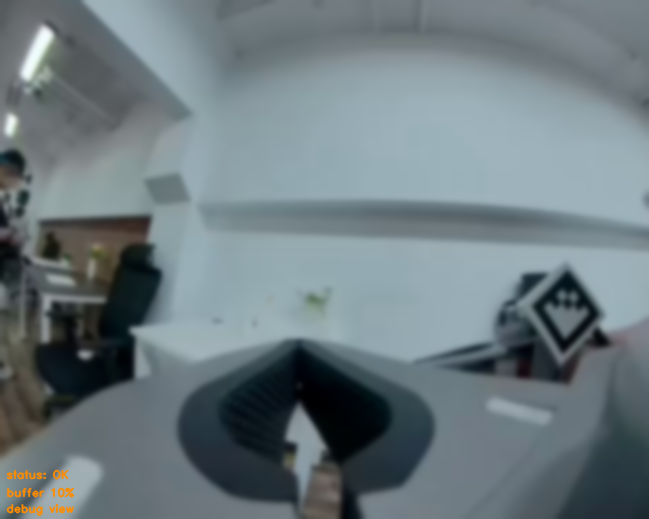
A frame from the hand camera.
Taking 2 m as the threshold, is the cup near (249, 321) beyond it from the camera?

no

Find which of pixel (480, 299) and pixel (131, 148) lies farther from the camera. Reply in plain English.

In this photo, of pixel (480, 299) and pixel (131, 148), the more distant one is pixel (131, 148).

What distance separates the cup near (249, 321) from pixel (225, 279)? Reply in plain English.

The distance of the cup near (249, 321) from pixel (225, 279) is about 0.46 m.

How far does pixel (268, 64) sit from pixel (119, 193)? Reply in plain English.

Measured point to point, pixel (119, 193) and pixel (268, 64) are 1.91 m apart.

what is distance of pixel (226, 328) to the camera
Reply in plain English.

From where the picture was taken, pixel (226, 328) is about 1.03 m away.

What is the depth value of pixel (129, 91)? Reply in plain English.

In camera coordinates, pixel (129, 91) has a depth of 1.49 m.

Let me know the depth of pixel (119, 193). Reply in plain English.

The depth of pixel (119, 193) is 1.45 m.

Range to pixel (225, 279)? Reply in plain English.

Seen from the camera, pixel (225, 279) lies at a depth of 1.25 m.

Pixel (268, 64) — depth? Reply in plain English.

Relative to the camera, pixel (268, 64) sits at a depth of 1.31 m.

